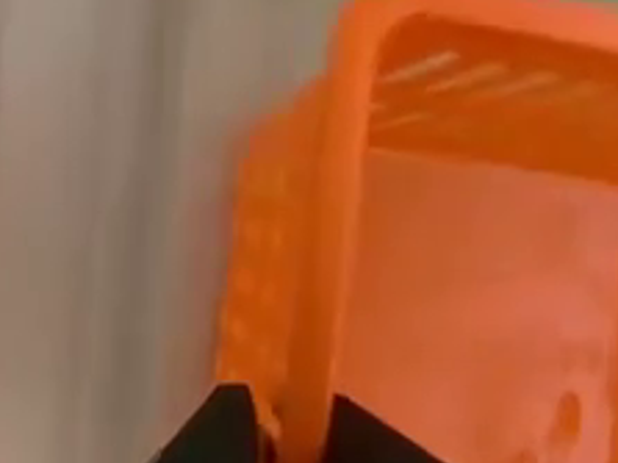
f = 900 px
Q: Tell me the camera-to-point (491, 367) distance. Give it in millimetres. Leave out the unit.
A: 189
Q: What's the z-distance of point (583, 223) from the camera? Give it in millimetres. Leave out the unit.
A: 196
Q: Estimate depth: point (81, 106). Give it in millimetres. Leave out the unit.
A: 178
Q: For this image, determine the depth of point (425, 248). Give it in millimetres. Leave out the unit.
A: 185
